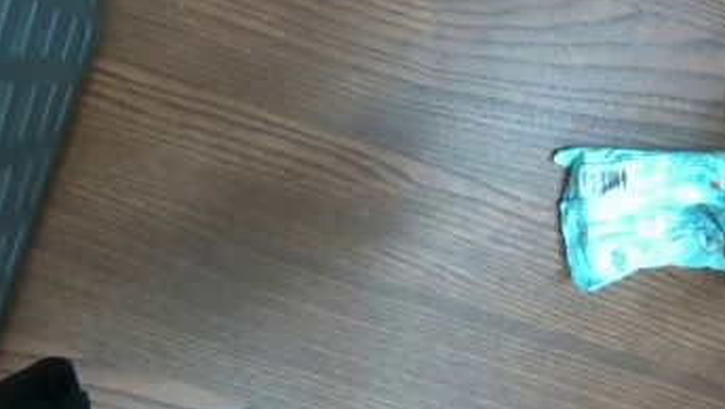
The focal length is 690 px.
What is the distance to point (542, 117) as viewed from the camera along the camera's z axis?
0.383 metres

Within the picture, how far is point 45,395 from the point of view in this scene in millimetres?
90

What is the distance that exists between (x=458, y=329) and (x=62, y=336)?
0.224m

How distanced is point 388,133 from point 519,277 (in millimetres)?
112

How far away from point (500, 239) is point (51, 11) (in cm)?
25.3

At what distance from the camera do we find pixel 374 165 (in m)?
0.388

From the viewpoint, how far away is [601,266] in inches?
14.56

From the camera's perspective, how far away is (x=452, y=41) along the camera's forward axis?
37.8 cm

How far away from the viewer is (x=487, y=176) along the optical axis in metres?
0.388

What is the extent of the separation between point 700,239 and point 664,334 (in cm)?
6.9

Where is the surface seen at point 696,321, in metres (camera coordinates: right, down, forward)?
(0.199, 0.070, 0.396)

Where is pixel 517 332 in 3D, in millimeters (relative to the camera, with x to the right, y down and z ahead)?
(91, 74, 399)

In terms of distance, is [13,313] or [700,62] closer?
[700,62]

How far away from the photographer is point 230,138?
38.8cm

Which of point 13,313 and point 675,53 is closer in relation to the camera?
point 675,53

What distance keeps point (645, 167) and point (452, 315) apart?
0.450ft

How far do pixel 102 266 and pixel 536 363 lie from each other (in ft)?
0.834

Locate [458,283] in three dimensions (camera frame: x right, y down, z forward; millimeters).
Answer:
(56, 45, 396)

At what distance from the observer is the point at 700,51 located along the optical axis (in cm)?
37.6

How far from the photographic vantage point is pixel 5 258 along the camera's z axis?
348 millimetres
